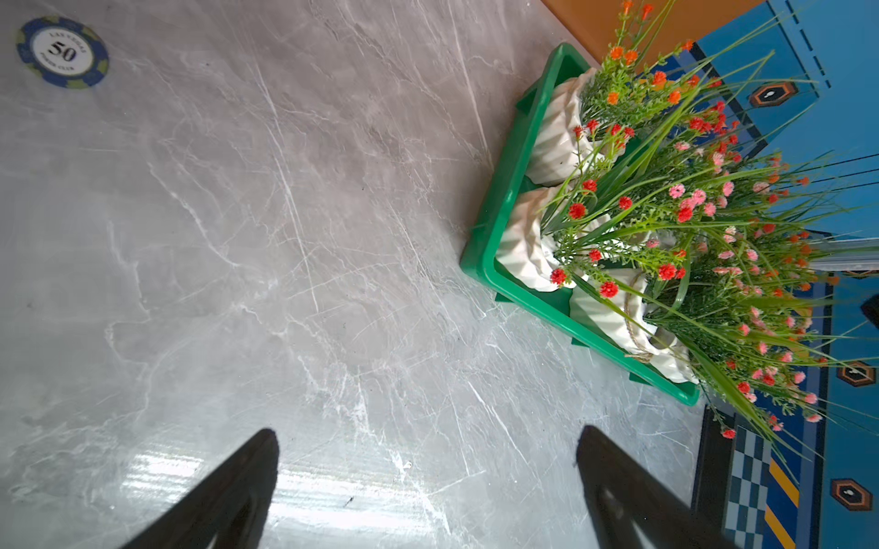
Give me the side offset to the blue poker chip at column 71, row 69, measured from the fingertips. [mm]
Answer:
left 227
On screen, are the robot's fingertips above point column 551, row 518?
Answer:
yes
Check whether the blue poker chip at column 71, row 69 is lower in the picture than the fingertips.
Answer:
no
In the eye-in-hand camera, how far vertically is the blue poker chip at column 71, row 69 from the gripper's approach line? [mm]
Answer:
up 106
